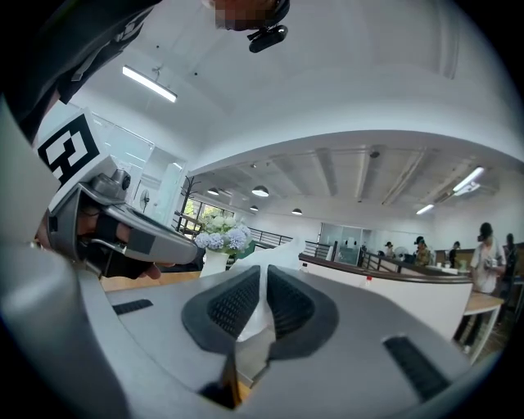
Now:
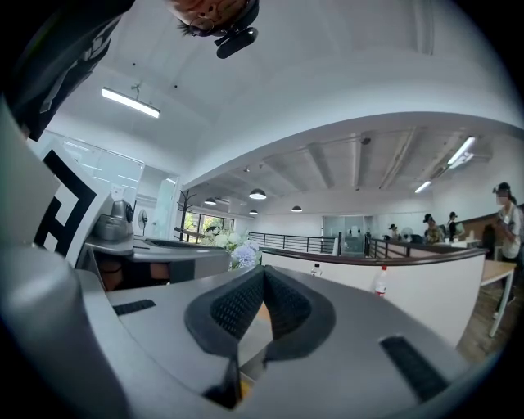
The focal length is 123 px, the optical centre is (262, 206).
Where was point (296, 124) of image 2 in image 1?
[307, 128]
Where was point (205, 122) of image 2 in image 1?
[220, 113]
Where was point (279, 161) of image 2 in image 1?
[287, 162]
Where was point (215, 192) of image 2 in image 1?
[219, 183]
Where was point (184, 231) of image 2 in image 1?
[184, 216]
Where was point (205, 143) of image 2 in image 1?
[217, 134]
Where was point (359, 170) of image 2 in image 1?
[365, 183]
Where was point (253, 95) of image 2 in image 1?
[270, 93]
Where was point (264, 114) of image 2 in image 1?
[278, 113]
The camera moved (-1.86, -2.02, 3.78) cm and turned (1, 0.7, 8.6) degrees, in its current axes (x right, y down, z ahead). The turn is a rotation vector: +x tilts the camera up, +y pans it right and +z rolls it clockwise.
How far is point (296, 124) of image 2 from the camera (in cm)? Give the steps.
Same point in image 1: (307, 128)
Lens distortion: too large to triangulate
Depth by eye ≈ 116.0 cm
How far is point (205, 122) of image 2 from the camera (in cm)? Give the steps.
Same point in image 1: (220, 113)
Lens distortion: too large to triangulate
Depth by eye ≈ 250.0 cm
